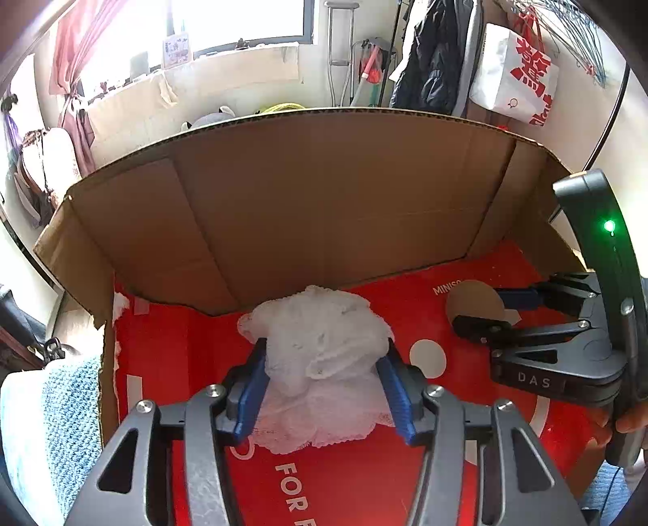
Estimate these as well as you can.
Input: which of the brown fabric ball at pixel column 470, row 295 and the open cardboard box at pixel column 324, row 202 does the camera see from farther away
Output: the brown fabric ball
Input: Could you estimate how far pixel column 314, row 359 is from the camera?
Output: about 95mm
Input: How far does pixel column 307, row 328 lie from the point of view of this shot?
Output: about 102mm
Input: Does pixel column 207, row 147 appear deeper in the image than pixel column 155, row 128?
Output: no
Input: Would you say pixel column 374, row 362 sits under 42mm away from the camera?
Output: no
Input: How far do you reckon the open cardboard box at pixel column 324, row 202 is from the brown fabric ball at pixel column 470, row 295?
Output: about 152mm
